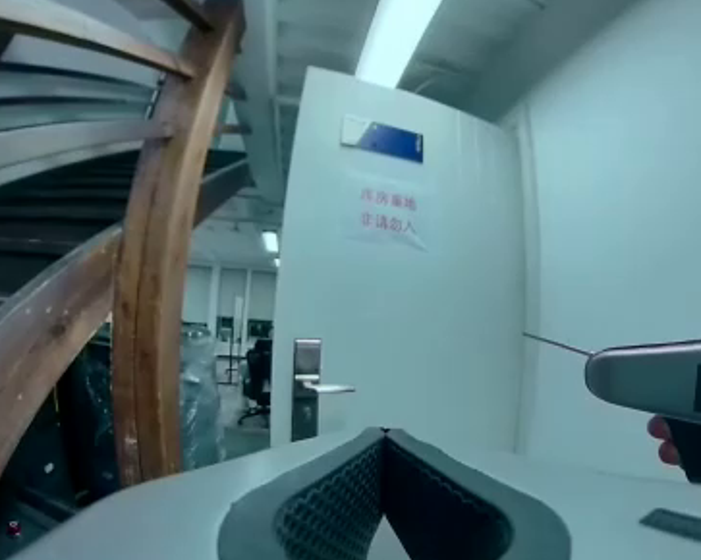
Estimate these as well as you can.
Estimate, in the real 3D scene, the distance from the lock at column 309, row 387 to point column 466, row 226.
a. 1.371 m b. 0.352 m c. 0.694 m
c.
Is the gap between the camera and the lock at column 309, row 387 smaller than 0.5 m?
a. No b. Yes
a.
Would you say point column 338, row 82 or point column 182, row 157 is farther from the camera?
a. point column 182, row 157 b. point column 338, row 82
b.
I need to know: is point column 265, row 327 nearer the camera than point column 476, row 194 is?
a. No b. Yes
a.
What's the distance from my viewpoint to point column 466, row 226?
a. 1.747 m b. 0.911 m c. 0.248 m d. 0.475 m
b.
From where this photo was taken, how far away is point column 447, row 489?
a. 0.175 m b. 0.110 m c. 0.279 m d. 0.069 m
d.
